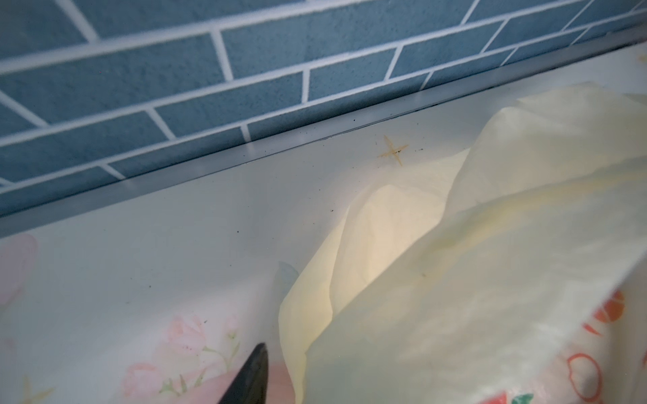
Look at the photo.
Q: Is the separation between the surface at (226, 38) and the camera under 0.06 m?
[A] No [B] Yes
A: A
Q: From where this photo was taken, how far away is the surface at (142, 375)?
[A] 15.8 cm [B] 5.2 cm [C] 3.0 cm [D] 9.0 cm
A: A
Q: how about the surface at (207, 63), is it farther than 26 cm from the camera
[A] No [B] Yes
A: A
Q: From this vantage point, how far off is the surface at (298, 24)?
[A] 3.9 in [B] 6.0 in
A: B
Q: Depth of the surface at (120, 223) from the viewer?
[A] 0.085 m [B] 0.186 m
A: B
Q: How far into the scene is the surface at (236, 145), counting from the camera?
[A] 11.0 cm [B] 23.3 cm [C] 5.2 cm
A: B
